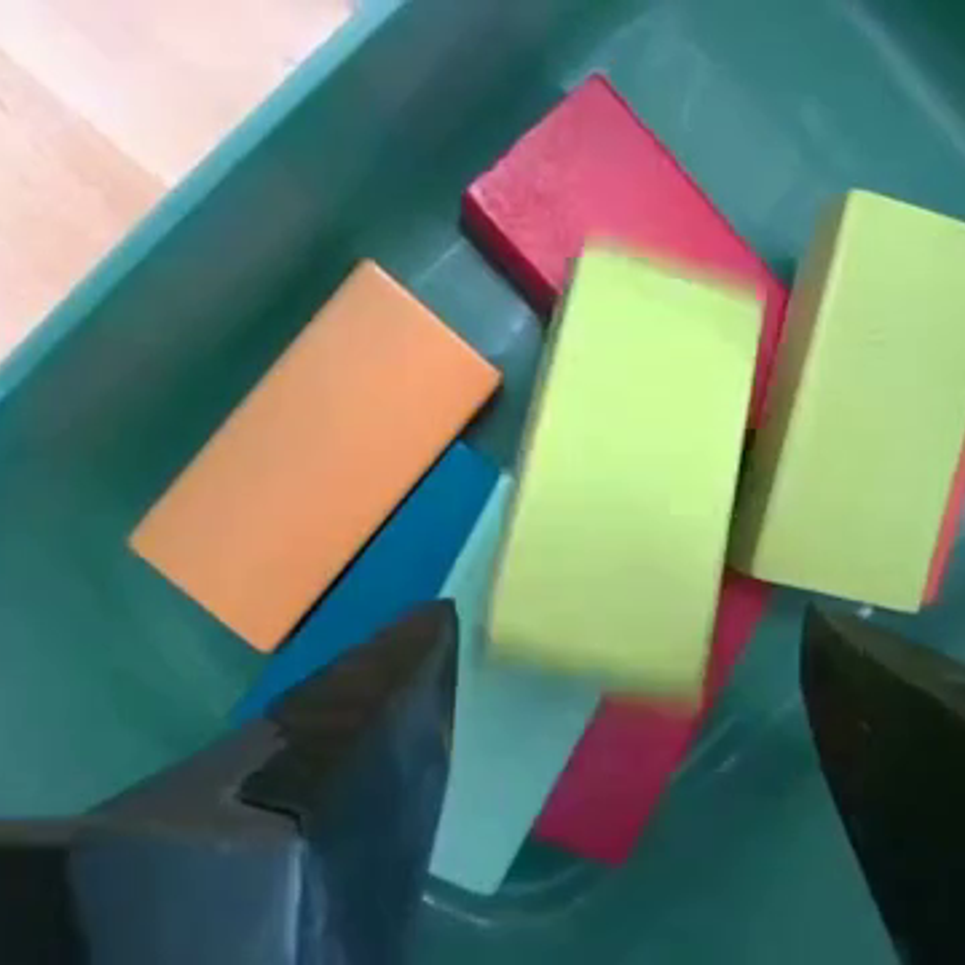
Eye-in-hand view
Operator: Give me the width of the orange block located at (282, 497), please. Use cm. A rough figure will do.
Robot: Close to 3cm.
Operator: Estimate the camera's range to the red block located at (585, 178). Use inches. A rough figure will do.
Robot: 6in, roughly.
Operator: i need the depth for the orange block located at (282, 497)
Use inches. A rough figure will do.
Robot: 5in or so.
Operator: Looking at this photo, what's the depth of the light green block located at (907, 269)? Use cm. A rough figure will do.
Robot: It's about 14cm away.
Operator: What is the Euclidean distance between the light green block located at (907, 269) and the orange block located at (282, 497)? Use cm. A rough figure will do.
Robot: About 10cm, straight-line.
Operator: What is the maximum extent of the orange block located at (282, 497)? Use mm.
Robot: Best guess, 59mm.
